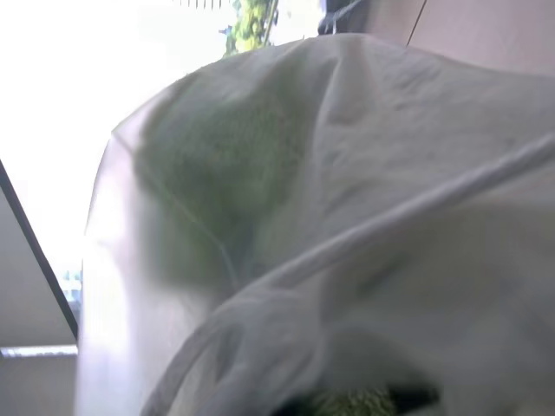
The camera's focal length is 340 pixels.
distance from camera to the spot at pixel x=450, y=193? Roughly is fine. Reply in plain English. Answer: In camera coordinates, the spot at pixel x=450, y=193 has a depth of 147 mm.
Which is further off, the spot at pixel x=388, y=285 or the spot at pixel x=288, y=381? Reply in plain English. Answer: In this photo, of the spot at pixel x=388, y=285 and the spot at pixel x=288, y=381, the more distant one is the spot at pixel x=388, y=285.
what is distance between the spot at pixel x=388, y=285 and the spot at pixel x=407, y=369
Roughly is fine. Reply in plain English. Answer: The 3D distance between the spot at pixel x=388, y=285 and the spot at pixel x=407, y=369 comes to 30 mm.
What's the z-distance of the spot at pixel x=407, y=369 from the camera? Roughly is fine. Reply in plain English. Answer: The depth at the spot at pixel x=407, y=369 is 118 mm.
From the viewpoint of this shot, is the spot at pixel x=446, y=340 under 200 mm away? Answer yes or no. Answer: Yes
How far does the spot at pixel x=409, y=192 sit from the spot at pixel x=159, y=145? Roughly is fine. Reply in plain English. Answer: From the spot at pixel x=159, y=145 to the spot at pixel x=409, y=192 it is 123 mm.
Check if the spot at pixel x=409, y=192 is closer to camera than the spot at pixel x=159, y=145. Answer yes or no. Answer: Yes
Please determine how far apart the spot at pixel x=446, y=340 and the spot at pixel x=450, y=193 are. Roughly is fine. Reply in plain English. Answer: As the crow flies, the spot at pixel x=446, y=340 to the spot at pixel x=450, y=193 is 61 mm.
